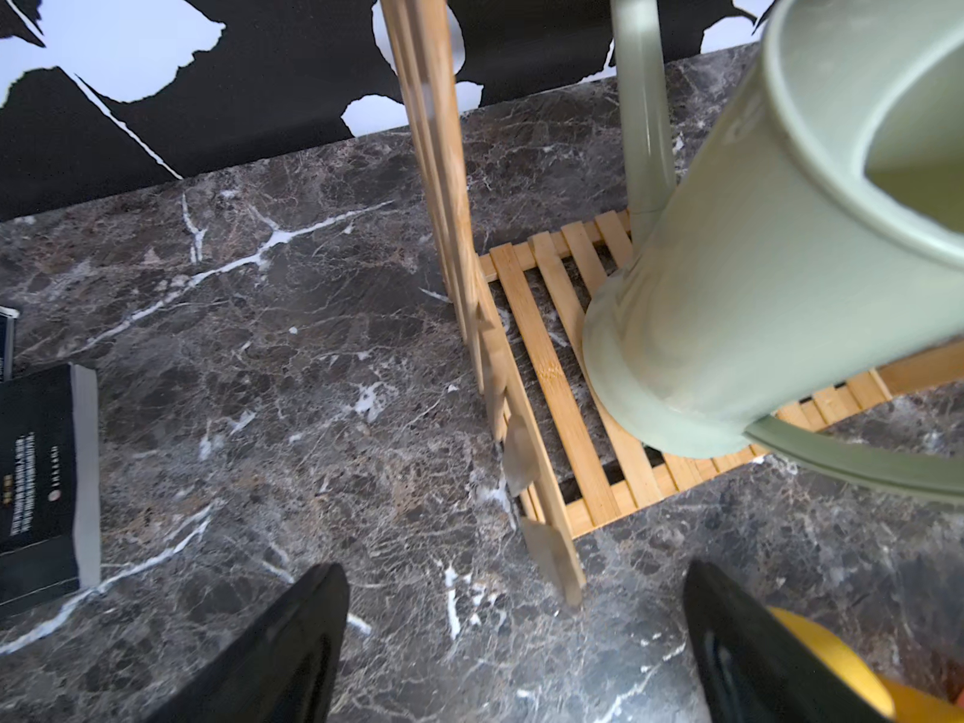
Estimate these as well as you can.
Operator: Please say whether the orange-brown bamboo shelf rack located at (863, 387) lies to the right of the robot's hand.
A: Yes B: No
Robot: A
Operator: fingertips to the black paperback book located at (44, 413), forward component along the approach axis only?
A: 0.11 m B: 0.42 m C: 0.17 m D: 0.27 m
Robot: C
Operator: Along the approach vector, what's the offset from the TCP to the orange-brown bamboo shelf rack located at (863, 387)?
A: 0.62 m B: 0.19 m C: 1.11 m D: 0.35 m
Robot: B
Operator: What lateral correction lines the TCP up with the black paperback book located at (44, 413)?
A: left 0.33 m B: right 0.33 m
Robot: A
